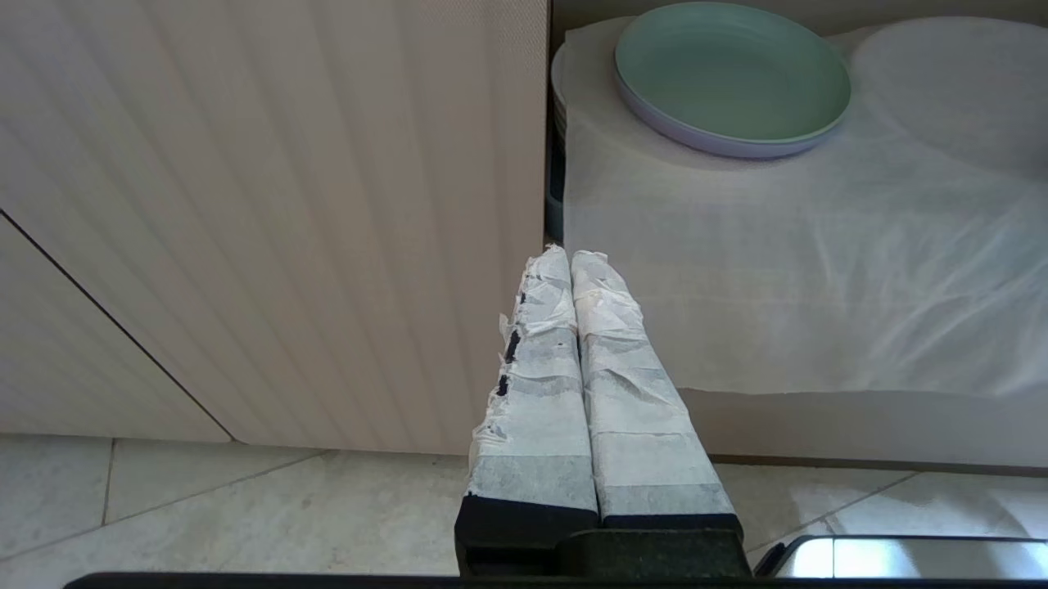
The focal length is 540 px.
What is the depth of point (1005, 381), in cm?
48.5
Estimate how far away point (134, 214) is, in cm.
38.0
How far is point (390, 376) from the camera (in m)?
0.544
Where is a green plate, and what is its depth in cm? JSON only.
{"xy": [733, 78], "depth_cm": 47.6}
